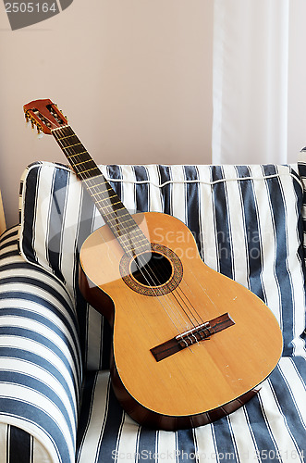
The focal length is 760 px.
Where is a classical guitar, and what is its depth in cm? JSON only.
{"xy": [165, 306], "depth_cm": 187.0}
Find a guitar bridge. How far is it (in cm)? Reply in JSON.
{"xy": [191, 336], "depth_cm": 181.4}
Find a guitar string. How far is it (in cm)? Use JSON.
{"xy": [145, 269], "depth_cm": 195.2}
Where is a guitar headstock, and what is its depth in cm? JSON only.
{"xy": [44, 116], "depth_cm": 208.8}
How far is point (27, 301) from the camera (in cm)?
181.4
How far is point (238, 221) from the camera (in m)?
2.063
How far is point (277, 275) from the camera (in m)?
2.062
